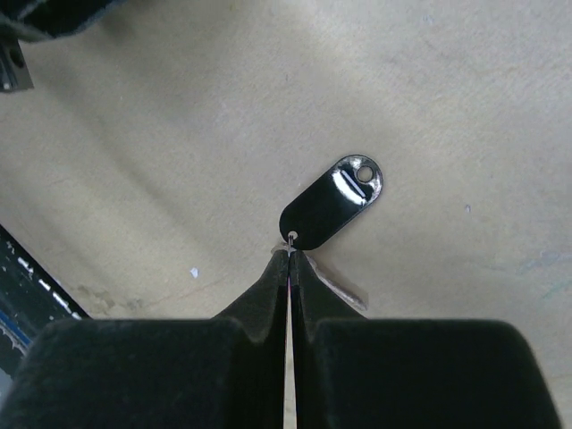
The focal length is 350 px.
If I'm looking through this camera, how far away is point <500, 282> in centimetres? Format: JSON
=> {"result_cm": 14.5}
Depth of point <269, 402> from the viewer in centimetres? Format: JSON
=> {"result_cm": 6.5}
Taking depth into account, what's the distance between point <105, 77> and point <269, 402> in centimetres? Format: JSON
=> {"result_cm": 17.0}
